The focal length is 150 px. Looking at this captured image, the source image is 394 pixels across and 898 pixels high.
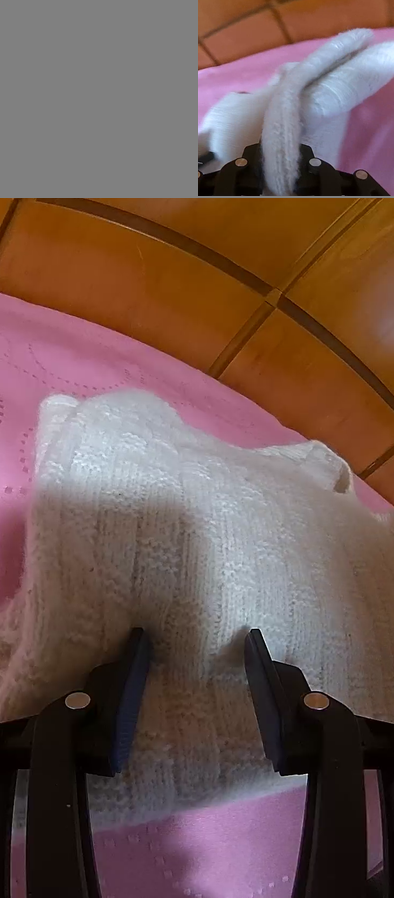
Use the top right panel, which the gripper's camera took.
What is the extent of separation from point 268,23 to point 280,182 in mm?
522

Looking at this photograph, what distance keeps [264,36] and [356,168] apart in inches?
20.11

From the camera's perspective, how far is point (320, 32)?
0.49 meters

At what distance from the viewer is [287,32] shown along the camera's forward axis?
20.06 inches

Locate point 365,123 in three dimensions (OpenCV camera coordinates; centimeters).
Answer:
(12.8, 4.6, 25.8)

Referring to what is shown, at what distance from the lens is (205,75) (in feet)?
2.03

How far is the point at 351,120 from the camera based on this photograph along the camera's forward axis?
0.882 ft

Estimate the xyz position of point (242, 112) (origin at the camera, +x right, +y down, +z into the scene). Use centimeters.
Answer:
(-11.0, 3.1, 30.3)

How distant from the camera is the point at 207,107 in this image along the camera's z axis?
0.44 metres

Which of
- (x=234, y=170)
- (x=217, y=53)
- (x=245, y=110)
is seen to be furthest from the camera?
(x=217, y=53)

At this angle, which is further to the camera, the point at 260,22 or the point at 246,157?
the point at 260,22

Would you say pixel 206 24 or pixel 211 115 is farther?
pixel 206 24

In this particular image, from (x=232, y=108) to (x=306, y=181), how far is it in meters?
0.29

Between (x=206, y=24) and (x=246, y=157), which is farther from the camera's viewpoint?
(x=206, y=24)

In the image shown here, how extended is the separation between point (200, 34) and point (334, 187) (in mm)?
702

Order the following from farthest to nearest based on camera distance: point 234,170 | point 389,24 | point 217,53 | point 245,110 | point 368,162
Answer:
point 217,53, point 389,24, point 245,110, point 368,162, point 234,170

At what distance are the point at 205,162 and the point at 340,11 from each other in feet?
1.77

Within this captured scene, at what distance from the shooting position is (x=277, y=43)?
1.807ft

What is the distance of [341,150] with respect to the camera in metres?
0.24

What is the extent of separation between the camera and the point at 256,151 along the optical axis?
91 millimetres

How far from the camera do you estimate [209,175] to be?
67 millimetres

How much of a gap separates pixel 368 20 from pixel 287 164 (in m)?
0.52

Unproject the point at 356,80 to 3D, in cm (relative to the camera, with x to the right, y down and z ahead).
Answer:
(5.7, -1.6, 13.5)
